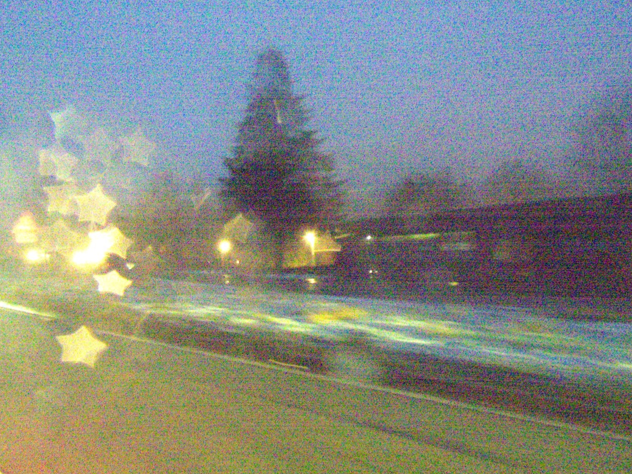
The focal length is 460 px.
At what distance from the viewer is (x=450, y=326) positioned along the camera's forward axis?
9.86 meters

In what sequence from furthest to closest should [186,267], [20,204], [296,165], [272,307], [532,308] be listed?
[186,267] > [296,165] > [20,204] > [532,308] > [272,307]

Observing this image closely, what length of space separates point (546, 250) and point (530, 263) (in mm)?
1511

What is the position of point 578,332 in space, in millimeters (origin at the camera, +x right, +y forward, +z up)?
(5076, 9297, -1819)

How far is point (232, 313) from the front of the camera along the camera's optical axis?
37.5ft

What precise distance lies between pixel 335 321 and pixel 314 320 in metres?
0.50

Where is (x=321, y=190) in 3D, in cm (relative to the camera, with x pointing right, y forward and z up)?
(47, 4538, 446)

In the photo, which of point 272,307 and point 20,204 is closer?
point 272,307

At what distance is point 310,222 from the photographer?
40.5 meters

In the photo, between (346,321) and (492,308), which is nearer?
(346,321)

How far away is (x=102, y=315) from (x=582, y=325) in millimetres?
10592

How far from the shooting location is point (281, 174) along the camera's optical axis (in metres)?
40.8

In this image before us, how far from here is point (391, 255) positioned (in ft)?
137

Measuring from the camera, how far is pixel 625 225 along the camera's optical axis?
2212 cm

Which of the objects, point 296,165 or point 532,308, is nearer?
point 532,308

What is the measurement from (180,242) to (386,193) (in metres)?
33.4

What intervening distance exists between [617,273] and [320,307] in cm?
1908

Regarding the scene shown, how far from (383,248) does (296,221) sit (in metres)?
12.6

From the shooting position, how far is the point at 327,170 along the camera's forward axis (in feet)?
139

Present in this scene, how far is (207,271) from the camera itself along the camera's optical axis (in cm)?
4994

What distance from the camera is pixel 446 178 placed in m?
72.3

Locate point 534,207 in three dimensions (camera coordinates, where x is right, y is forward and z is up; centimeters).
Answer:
(1149, 2528, 151)

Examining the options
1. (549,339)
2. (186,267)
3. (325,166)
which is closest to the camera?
(549,339)
